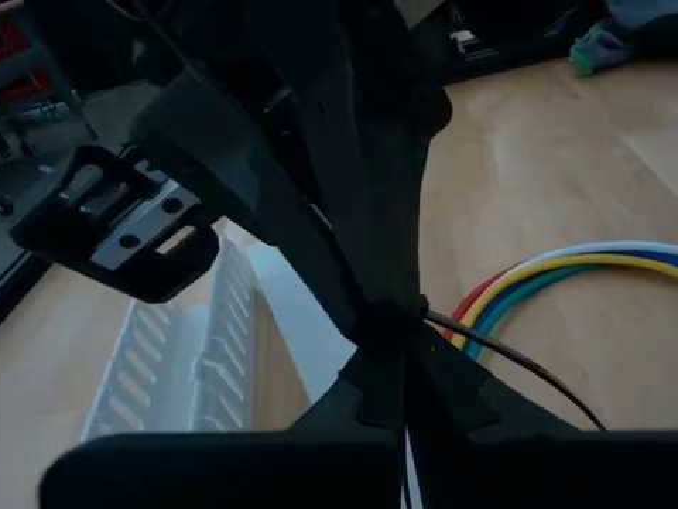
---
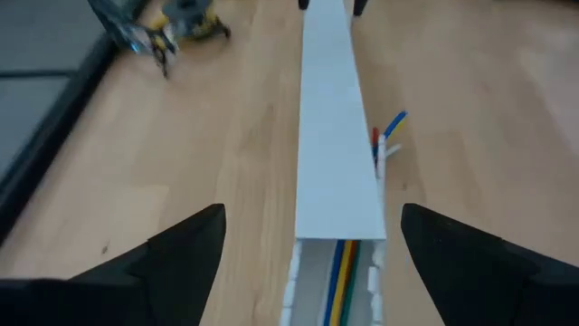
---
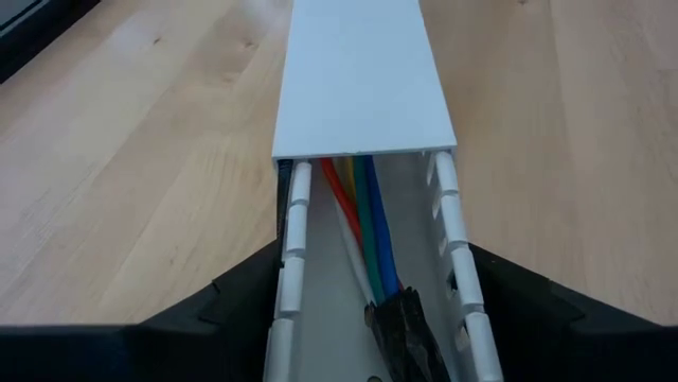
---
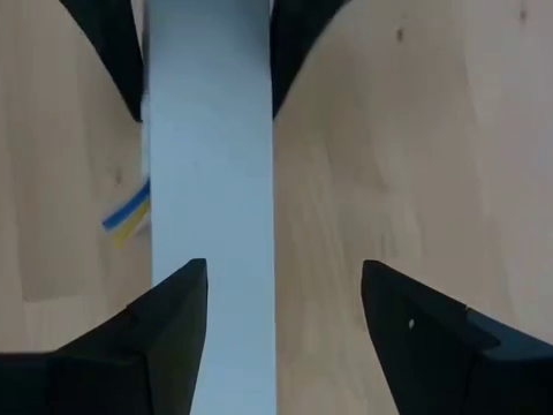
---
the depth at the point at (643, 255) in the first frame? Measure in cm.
21.3
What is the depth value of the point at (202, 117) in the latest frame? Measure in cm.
11.2
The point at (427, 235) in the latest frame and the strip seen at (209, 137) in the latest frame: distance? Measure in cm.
14.7
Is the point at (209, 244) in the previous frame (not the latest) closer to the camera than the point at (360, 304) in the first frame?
No.
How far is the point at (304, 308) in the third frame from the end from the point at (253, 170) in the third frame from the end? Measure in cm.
11.8
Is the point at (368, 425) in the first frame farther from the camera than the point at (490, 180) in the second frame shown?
No.
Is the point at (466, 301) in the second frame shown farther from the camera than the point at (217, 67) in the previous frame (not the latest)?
No.
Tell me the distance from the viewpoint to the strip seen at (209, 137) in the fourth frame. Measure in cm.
11.2
